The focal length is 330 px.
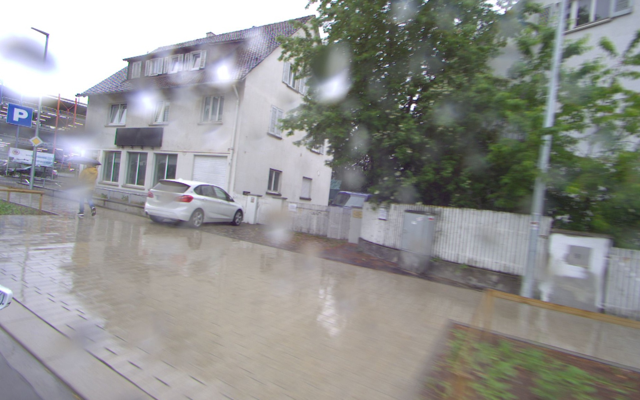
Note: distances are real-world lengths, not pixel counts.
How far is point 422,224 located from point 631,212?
385cm

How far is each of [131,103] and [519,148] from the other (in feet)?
69.9

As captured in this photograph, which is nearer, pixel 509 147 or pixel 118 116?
pixel 509 147

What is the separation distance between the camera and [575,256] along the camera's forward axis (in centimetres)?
607

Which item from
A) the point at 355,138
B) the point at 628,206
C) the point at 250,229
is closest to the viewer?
the point at 628,206

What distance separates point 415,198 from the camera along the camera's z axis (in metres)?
8.82

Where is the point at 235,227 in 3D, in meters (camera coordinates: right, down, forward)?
(-3.40, 0.73, 13.07)

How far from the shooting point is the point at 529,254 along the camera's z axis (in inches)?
252

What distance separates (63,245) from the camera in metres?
6.58

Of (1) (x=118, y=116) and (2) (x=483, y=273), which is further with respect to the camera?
(1) (x=118, y=116)

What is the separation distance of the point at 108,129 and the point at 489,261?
76.5 feet

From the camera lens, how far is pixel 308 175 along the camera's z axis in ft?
69.3

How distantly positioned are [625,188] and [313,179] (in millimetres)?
17388

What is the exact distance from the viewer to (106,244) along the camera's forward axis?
282 inches

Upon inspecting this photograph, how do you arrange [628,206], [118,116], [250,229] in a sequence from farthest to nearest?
1. [118,116]
2. [250,229]
3. [628,206]

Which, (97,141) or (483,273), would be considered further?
(97,141)

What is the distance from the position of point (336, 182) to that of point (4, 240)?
1195 inches

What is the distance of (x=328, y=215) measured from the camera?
514 inches

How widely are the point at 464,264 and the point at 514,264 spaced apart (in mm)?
1212

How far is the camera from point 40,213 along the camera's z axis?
33.7ft

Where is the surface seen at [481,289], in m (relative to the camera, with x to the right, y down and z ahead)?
(3.35, 1.62, 6.90)

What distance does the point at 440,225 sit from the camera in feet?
25.6

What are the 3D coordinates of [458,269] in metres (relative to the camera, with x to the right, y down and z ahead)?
(3.03, 1.28, 7.25)
